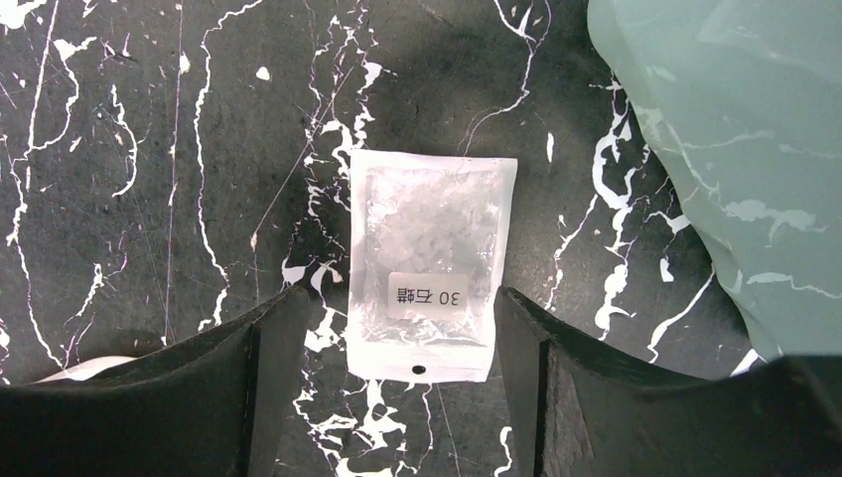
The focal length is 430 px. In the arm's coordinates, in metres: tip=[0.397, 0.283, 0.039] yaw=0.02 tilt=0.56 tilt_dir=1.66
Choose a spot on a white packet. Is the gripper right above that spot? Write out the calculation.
White packet: at (431, 203)
Going straight down, the gripper lands at: (402, 274)
Offset right in the picture ~ 0.012 m
Offset up in the picture ~ 0.028 m
Picture right, in the arm's axes = (cos(yaw), sin(yaw)) = (cos(0.02), sin(0.02)) = (1.000, 0.020)
Picture up, in the arm's axes = (-sin(yaw), cos(yaw)) = (-0.020, 1.000)
Move = offset right * picture right + offset up * picture up = 0.012 * (1.000, 0.020) + 0.028 * (-0.020, 1.000) = (0.011, 0.028) m
Goal = tip + move = (0.397, 0.283) + (0.011, 0.028) = (0.408, 0.311) m
Length of the move = sqrt(0.011**2 + 0.028**2) = 0.030 m
Lined up (within 0.02 m)? 0.030 >= 0.02, so no
